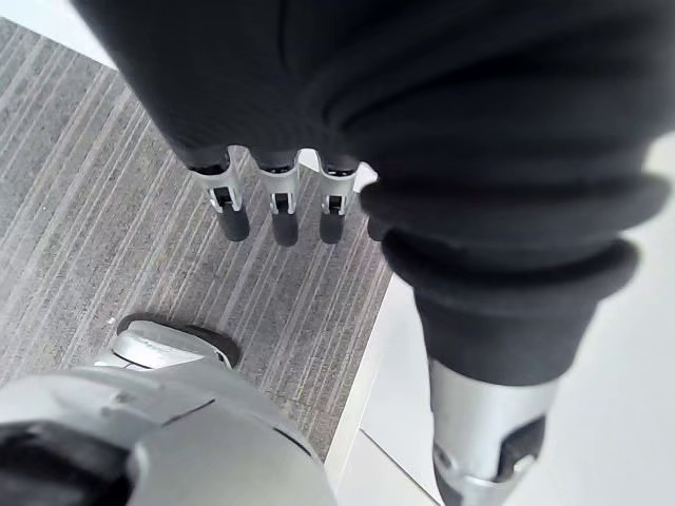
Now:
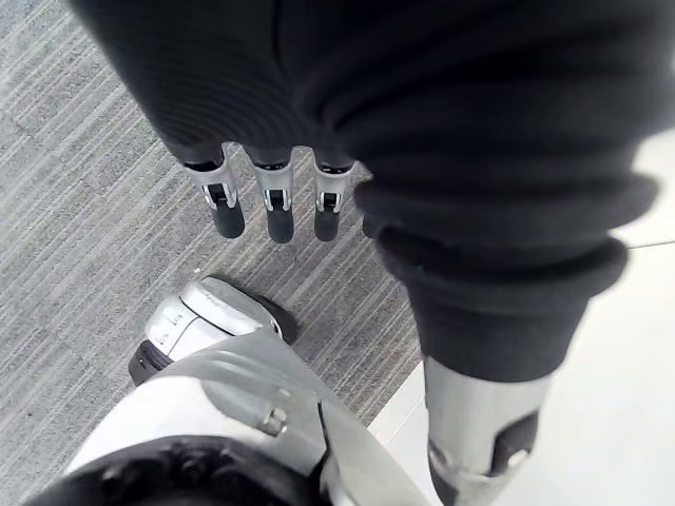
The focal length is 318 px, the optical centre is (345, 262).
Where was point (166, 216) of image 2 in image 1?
[58, 275]
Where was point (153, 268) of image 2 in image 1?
[62, 334]
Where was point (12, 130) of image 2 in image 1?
out of view
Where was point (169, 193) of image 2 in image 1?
[54, 250]
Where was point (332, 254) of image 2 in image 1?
[252, 258]
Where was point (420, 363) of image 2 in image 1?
[372, 334]
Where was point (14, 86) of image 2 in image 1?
out of view
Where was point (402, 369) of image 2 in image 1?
[357, 346]
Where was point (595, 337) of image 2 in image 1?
hidden
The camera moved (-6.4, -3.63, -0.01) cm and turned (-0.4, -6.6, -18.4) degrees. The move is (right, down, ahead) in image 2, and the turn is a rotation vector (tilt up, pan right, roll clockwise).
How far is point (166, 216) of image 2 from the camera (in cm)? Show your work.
In image 1: (58, 275)
Lens distortion: small
Corrected for the turn = (58, 275) rotated by (0.4, 6.6, 18.4) degrees = (127, 194)
Parallax in x = 127 − 166 = -39 px
Pixels from centre = 127 − 345 = -218 px
Depth = (focal length × move right − pixels from centre × move ahead) ÷ parallax = (318 × (-6.4) − (-218) × (-0.01)) ÷ (-39) = (-2035.2 − 2.18) ÷ (-39) = -2037.38 ÷ (-39) = 52.2 cm
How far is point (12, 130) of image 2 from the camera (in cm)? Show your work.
In image 1: out of view, so can't triangulate
Depth by eye ≈ 49.4 cm
